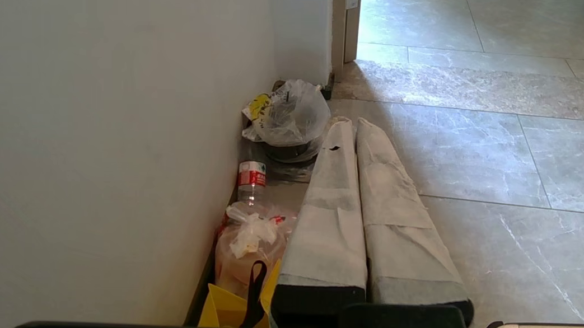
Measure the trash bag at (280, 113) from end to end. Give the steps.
True span ≈ 20.6 cm
Edge pixels: (243, 113), (330, 113)
Span in pixels = 330 - 243 = 87 px
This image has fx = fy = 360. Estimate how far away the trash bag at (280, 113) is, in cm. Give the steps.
Distance from the camera = focal length × true span / span in pixels = 360 × 20.6 / 87 = 85.2 cm
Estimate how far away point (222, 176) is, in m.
0.79
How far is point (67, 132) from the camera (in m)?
0.35
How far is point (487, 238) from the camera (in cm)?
83.9
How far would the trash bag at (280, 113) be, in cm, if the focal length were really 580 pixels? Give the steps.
Distance from the camera = focal length × true span / span in pixels = 580 × 20.6 / 87 = 137.3 cm
